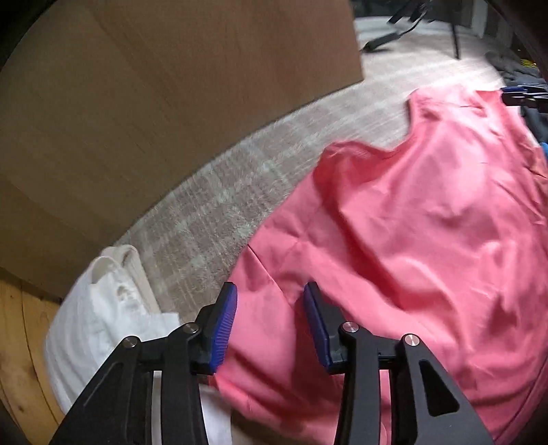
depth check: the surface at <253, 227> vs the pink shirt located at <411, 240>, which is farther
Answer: the surface at <253, 227>
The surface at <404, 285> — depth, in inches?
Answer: 4.2 inches
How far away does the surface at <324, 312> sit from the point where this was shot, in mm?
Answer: 89 millimeters
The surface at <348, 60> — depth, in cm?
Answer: 14.7 centimeters
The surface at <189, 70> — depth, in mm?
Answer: 111 millimeters
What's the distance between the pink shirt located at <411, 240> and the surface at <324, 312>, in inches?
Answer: 3.2 inches
